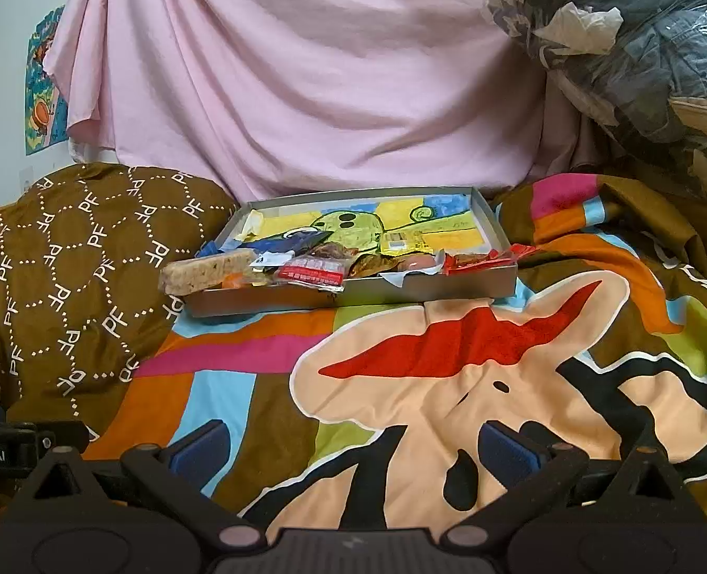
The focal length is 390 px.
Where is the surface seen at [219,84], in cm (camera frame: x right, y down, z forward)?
(-22.6, -35.4, 57.5)

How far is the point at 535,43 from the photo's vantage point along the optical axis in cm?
40.6

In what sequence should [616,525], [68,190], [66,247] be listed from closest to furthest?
[616,525], [66,247], [68,190]

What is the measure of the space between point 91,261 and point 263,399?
308 millimetres

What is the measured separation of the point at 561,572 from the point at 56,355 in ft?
1.480

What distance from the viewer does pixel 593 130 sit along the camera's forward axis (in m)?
0.528

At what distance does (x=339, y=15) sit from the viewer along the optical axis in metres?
0.537

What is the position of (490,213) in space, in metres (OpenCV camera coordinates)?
(0.173, -0.096, 0.467)

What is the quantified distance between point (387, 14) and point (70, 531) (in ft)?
2.323

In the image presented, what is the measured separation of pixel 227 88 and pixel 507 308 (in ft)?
1.824

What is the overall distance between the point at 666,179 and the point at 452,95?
35.4 centimetres

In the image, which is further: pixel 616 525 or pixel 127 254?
pixel 127 254

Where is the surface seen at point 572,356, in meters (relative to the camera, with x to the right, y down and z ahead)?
(0.168, 0.049, 0.260)

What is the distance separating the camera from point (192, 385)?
32.7 cm

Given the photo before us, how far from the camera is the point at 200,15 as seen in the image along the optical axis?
0.549 meters

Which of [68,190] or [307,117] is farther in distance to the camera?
[307,117]

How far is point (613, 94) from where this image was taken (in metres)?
0.358

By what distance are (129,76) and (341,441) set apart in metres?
0.708

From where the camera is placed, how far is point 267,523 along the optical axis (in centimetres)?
20.1

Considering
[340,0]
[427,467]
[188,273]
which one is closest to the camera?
[427,467]

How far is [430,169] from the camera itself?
1.932 ft

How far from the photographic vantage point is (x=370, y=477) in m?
0.232

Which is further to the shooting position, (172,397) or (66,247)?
(66,247)
